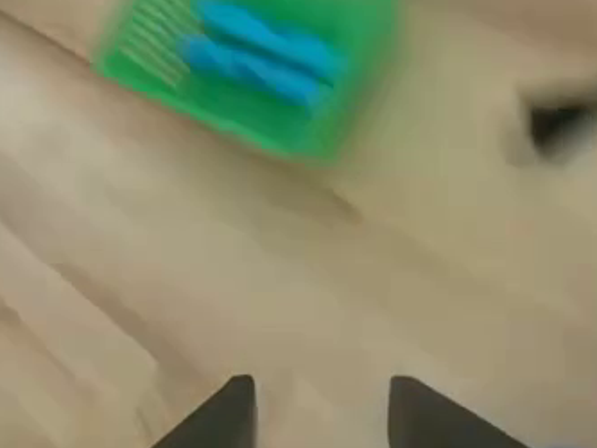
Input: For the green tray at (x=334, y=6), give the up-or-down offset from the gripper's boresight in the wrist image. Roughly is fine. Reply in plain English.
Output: The vertical component of the green tray at (x=334, y=6)'s offset from the gripper axis, in the wrist image, is 4 inches up.
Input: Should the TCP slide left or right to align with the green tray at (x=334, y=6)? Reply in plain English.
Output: From the hand's current position, the green tray at (x=334, y=6) is to the right.
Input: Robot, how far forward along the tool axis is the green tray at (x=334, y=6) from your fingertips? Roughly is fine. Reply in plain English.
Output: Only counting the approach direction, the green tray at (x=334, y=6) is forward of the fingertip plane by 11 inches.
